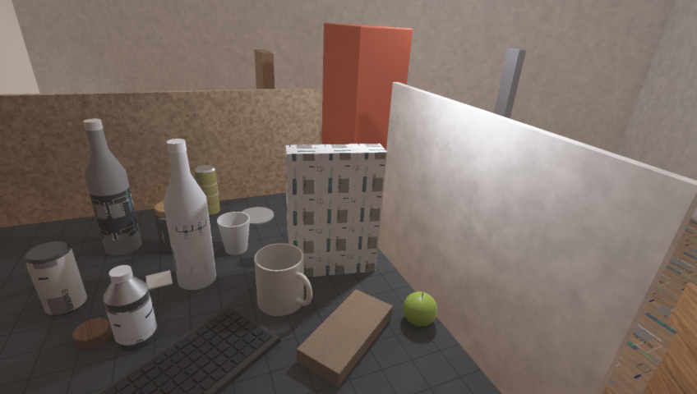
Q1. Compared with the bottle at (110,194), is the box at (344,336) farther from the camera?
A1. No

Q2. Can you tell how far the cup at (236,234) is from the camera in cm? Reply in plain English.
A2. Measured from the camera, the cup at (236,234) is 84.2cm away.

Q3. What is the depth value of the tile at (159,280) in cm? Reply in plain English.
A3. Looking through the camera, the tile at (159,280) is about 77.4cm away.

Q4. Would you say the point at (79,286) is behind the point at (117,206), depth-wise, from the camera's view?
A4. No

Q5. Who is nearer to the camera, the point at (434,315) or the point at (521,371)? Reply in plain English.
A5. Out of the point at (434,315) and the point at (521,371), closest to the camera is the point at (434,315).

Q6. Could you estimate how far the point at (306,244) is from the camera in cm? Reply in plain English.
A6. Along the camera's viewing axis, the point at (306,244) is 77.4cm out.

